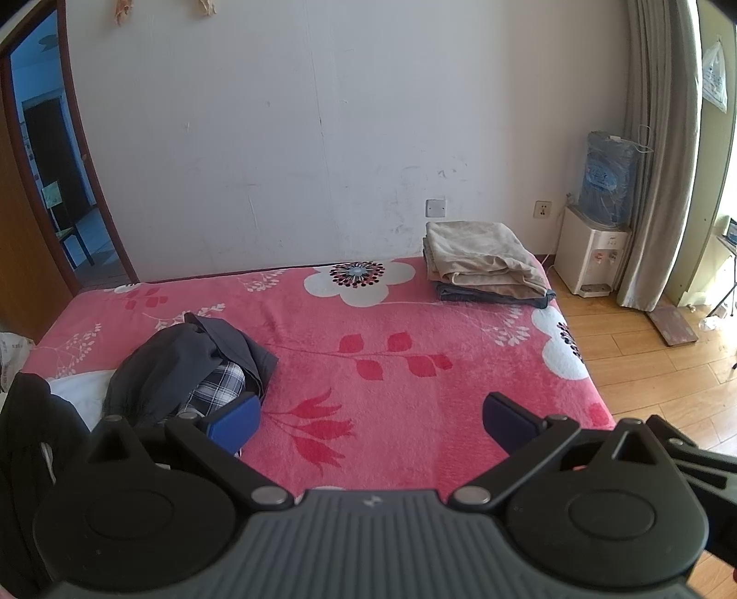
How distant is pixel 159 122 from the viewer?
4.044 feet

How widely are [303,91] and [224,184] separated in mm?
602

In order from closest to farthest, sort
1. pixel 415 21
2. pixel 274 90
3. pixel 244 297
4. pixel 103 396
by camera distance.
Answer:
1. pixel 103 396
2. pixel 244 297
3. pixel 415 21
4. pixel 274 90

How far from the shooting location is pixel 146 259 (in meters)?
1.754

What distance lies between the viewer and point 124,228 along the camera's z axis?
161.5 centimetres

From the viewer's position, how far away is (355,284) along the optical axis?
2.383ft

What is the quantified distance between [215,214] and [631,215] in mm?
2013

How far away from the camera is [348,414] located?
491 millimetres

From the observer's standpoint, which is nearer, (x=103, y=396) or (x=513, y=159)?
(x=103, y=396)

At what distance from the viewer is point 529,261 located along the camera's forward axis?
0.587 m

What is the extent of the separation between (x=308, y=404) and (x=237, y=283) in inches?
17.82

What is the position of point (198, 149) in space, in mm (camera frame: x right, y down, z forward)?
(-832, -756, 1335)

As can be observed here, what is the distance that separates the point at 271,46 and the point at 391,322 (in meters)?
1.272

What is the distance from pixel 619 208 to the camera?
113.2 cm

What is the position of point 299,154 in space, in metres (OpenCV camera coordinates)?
(-0.321, -0.678, 1.366)

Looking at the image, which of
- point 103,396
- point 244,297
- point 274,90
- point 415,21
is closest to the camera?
point 103,396

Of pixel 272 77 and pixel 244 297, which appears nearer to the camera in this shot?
pixel 244 297

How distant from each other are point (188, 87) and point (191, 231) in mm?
783

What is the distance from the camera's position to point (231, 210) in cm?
154.6

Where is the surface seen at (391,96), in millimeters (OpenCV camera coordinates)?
(83, -866, 1190)

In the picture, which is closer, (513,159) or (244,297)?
(244,297)

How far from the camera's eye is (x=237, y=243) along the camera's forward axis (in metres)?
1.666

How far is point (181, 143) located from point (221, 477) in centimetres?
174.8
